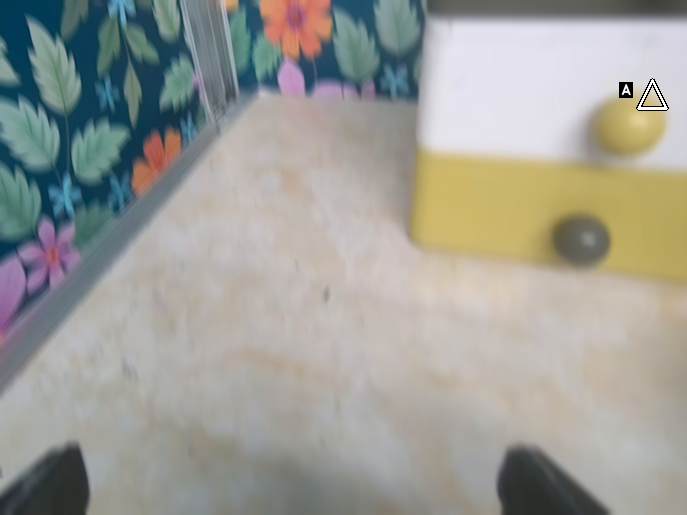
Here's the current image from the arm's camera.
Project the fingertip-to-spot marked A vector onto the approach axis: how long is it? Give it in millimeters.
145
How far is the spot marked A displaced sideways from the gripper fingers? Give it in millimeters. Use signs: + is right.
+160
